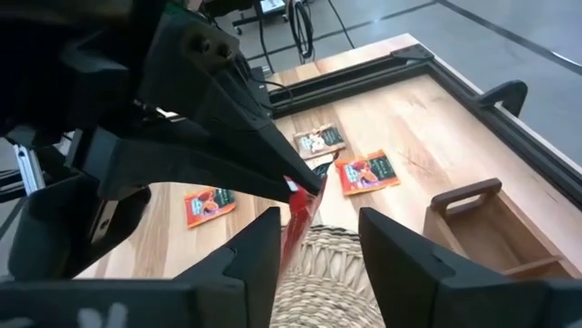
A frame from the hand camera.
Input: Pick the nearer of the surface at (553, 246) and the surface at (340, 148). Reply in plain English.
Output: The surface at (553, 246) is the nearer one.
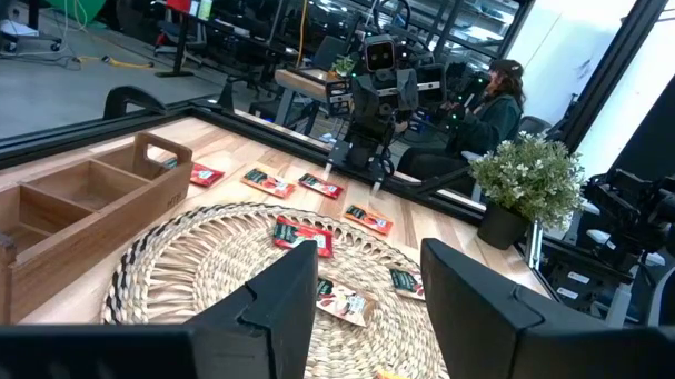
Input: Pick the nearer of the surface at (149, 236) and the surface at (194, 59). Reply in plain English.
Output: The surface at (149, 236) is the nearer one.
